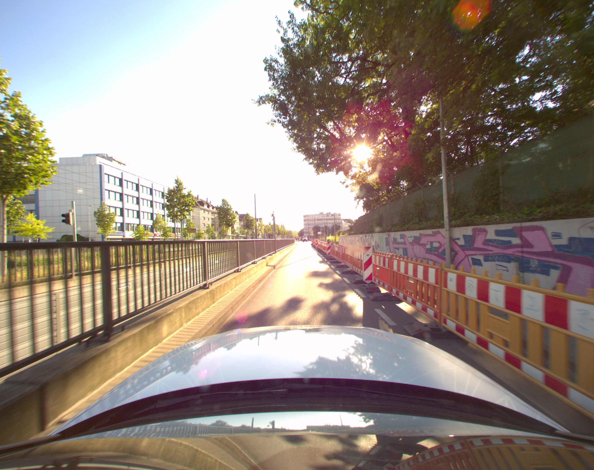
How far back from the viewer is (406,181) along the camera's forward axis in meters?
18.7

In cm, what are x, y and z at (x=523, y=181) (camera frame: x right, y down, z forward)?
(668, -156, 678)

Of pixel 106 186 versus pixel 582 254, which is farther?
pixel 106 186

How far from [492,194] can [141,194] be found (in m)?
69.8

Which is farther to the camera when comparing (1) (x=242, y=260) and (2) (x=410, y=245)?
(2) (x=410, y=245)

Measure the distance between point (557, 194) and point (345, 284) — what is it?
5.91 meters

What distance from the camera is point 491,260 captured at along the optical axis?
19.5 feet

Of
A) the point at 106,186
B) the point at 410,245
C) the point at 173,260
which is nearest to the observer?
the point at 173,260

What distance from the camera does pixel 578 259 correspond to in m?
4.03

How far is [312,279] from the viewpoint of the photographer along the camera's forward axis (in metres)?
8.60

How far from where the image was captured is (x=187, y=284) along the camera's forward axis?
424 centimetres

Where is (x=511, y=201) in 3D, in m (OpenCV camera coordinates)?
(6.66, -1.01, 7.13)

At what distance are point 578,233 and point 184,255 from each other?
6.95m

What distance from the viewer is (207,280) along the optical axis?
16.3 ft

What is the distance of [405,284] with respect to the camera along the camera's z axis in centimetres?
494

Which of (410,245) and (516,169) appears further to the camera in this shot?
(410,245)

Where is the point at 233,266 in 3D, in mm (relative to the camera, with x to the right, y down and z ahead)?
(-1901, 930, 6983)

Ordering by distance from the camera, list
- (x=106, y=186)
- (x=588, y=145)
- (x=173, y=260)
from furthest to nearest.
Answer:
(x=106, y=186) > (x=588, y=145) > (x=173, y=260)

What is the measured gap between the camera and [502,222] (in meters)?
5.62

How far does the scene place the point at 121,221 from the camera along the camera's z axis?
52730mm

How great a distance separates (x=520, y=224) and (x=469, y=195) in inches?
168

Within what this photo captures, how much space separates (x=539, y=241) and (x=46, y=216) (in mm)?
71177

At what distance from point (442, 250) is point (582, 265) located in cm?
407
